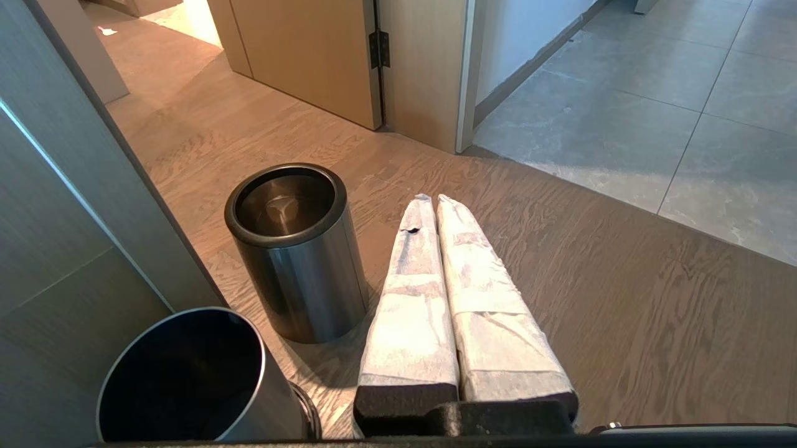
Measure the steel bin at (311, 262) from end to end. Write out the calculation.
Physical span ≈ 37.0 cm
Endpoints: (268, 167), (344, 334)
Apparent span = √((344 − 268)² + (334 − 167)²) = 183 px
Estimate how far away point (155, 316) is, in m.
0.58
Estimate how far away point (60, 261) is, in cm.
45.5
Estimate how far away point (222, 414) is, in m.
0.67
